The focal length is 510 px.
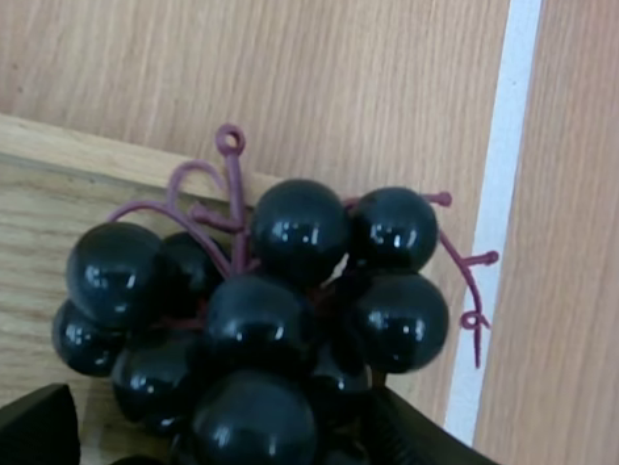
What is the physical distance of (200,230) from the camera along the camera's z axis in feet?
0.359

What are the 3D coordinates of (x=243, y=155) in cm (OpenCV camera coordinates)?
(-1.9, -2.1, 14.4)

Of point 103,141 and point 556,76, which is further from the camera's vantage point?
point 556,76

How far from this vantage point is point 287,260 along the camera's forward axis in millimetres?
94

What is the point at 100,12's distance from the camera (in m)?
0.133

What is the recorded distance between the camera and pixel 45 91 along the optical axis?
5.05 inches

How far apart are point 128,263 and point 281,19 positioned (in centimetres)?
9.4

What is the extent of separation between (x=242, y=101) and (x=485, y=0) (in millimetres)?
87

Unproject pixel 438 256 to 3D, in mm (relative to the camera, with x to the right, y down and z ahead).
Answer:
(40, 8, 163)

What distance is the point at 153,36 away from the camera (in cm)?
13.7

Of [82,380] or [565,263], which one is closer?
[82,380]

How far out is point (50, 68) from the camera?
0.423 ft

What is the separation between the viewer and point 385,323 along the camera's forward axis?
0.092 m

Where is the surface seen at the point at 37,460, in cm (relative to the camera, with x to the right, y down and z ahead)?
(-5.3, 4.4, 9.2)

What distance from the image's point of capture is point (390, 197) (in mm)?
104

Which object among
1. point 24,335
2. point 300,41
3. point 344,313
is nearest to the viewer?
point 344,313

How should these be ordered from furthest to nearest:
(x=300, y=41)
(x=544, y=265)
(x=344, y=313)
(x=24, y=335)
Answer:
(x=544, y=265), (x=300, y=41), (x=24, y=335), (x=344, y=313)

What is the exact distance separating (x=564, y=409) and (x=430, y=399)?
5.4 cm

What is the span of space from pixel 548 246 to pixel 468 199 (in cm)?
3.5

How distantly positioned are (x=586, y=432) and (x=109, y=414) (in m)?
0.163

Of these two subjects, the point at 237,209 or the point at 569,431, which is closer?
the point at 237,209

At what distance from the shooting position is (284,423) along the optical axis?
3.03 inches

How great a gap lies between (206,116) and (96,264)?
6.9 cm
